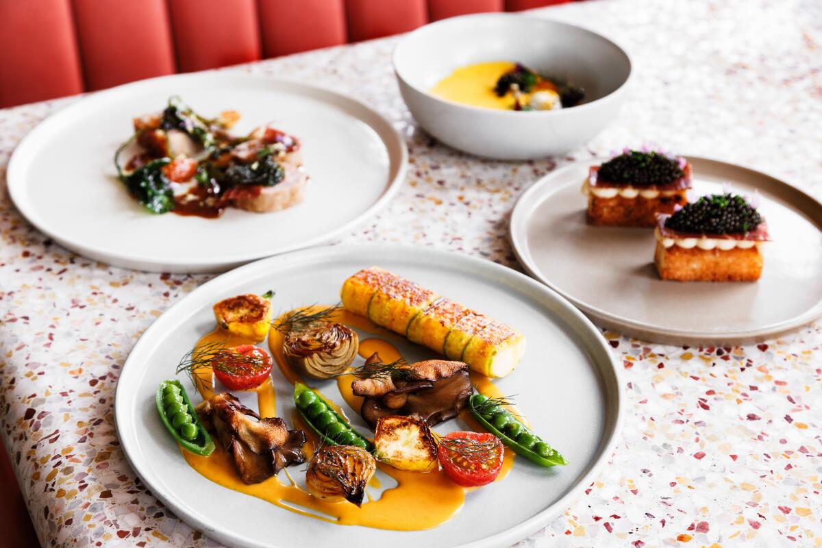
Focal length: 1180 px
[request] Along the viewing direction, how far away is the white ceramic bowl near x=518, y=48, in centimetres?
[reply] 93.3 centimetres
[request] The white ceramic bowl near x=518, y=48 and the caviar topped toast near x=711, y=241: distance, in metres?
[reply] 0.285 metres
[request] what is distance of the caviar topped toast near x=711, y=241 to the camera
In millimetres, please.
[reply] 717 millimetres
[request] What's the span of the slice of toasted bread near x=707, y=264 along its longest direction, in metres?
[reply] 0.066 metres
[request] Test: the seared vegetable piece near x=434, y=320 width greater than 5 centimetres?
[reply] No
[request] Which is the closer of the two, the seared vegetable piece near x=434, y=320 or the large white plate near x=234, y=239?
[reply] The seared vegetable piece
